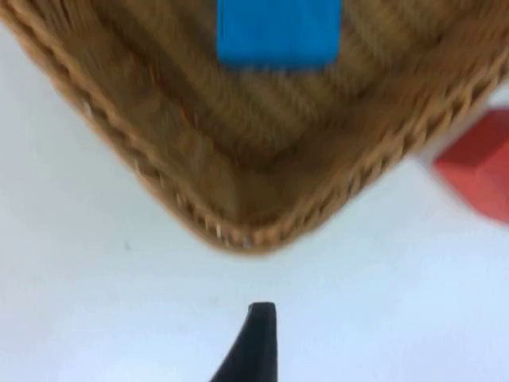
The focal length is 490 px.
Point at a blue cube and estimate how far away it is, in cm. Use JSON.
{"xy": [278, 33], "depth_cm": 19.6}
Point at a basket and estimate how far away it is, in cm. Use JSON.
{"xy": [238, 207], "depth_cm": 22.3}
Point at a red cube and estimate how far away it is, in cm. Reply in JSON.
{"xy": [478, 171], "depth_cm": 23.0}
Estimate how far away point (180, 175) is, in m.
0.21
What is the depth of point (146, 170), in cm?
20.2
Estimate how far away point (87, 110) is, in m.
0.20
